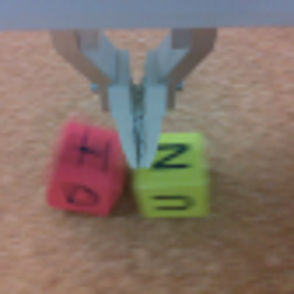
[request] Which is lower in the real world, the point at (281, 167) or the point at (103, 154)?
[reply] The point at (281, 167) is lower.
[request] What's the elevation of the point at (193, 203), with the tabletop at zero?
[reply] It's 16 mm up.
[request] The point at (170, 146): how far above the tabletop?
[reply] Its height is 34 mm.
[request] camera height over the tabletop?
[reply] It's 191 mm up.
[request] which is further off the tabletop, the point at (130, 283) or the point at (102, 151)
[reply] The point at (102, 151) is higher.
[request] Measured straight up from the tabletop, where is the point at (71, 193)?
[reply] Its height is 25 mm.
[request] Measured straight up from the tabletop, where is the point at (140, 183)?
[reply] Its height is 33 mm.
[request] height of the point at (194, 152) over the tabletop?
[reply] It's 34 mm up.
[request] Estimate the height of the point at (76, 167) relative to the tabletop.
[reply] Its height is 39 mm.
